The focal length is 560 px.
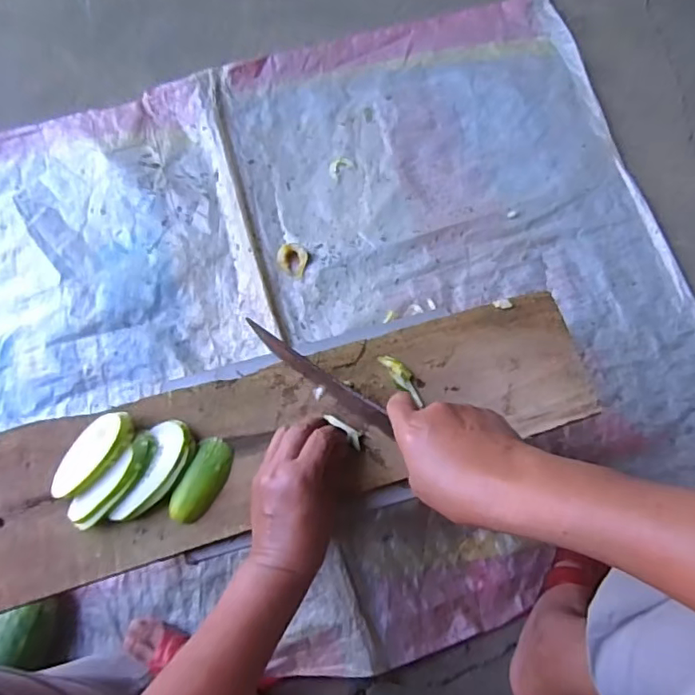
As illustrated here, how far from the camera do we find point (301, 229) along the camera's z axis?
845 millimetres

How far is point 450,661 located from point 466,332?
1.301ft

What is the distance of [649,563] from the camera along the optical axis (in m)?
0.270

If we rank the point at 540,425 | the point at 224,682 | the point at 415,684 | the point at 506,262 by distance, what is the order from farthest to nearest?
the point at 506,262, the point at 415,684, the point at 540,425, the point at 224,682

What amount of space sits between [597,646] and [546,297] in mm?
325

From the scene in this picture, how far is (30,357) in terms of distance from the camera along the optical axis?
31.94 inches

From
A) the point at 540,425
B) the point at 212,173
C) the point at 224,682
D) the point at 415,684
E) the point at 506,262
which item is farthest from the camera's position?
the point at 212,173

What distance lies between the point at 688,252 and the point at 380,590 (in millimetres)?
636

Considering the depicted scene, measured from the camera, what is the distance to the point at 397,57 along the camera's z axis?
3.072ft

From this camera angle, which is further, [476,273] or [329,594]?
[476,273]

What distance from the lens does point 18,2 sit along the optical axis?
3.444ft

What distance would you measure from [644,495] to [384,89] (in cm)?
81.2

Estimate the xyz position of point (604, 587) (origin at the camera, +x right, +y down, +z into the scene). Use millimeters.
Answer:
(220, 206, 458)

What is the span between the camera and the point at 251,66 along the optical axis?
0.935 metres

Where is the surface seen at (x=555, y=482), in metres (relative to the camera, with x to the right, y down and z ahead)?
(0.121, 0.078, 0.313)

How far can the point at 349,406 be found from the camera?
0.537m

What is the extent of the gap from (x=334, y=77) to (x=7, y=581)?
82.0cm

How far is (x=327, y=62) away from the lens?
0.935 metres

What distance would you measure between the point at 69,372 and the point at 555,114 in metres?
0.827

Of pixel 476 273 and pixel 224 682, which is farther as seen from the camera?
pixel 476 273

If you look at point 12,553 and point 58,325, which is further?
point 58,325

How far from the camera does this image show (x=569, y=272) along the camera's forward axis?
0.789 metres

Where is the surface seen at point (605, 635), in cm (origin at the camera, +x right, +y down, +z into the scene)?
(22.1, 24.6, 45.6)
